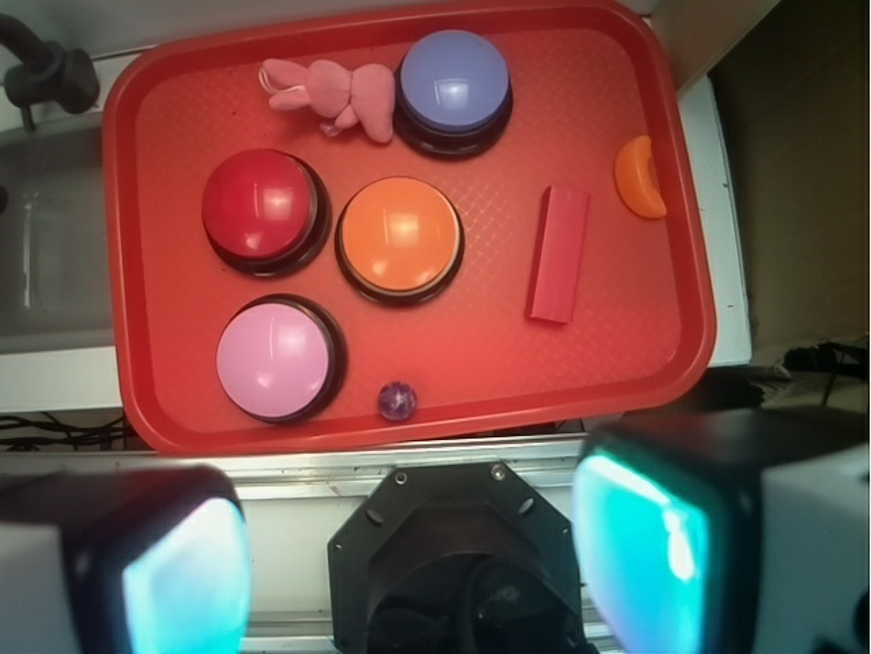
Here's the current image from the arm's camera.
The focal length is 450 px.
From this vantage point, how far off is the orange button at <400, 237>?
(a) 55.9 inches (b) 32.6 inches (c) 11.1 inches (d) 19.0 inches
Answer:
c
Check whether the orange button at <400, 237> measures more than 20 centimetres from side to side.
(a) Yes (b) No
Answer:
b
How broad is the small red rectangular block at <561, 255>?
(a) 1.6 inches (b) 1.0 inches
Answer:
b
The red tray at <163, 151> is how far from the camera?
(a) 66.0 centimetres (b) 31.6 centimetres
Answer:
b
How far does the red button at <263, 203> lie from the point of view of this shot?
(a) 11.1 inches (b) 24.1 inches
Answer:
a
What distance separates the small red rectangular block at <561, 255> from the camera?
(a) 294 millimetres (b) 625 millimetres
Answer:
a
